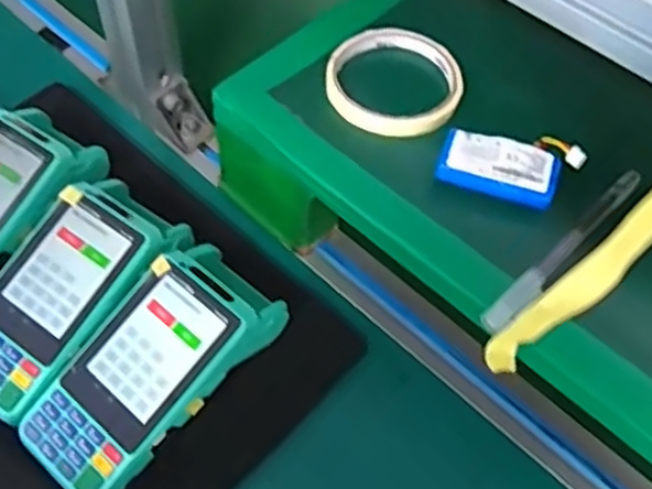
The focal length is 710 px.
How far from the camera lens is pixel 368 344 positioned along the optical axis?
49.8 centimetres

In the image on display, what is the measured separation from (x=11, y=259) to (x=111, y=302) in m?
0.078

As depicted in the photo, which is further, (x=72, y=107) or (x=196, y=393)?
(x=72, y=107)

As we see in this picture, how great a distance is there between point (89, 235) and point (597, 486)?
1.168ft

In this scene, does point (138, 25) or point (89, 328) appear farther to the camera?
point (138, 25)

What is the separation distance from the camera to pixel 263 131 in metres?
0.467

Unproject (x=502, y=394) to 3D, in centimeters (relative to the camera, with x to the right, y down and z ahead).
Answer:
(11.7, 10.1, 49.0)

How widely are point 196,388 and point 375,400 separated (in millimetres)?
127

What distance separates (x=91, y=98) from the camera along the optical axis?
58.7 centimetres

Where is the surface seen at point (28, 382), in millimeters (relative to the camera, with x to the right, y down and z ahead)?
(-182, 84, 422)

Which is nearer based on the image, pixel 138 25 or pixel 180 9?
pixel 138 25

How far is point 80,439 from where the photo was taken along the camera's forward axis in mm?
411

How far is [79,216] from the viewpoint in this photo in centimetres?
45.6

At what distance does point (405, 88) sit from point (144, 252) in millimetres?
208

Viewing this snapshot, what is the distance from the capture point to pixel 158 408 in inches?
16.28

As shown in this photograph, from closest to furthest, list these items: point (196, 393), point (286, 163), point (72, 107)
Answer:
1. point (196, 393)
2. point (286, 163)
3. point (72, 107)

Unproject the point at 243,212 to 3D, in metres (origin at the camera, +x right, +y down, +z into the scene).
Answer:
(-0.063, -0.025, 0.544)

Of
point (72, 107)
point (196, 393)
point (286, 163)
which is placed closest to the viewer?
point (196, 393)

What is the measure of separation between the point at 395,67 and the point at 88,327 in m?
0.267

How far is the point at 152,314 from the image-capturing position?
433 mm

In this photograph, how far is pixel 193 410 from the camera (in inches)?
17.00

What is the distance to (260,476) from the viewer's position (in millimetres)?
446

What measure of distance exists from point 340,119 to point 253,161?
6.6cm
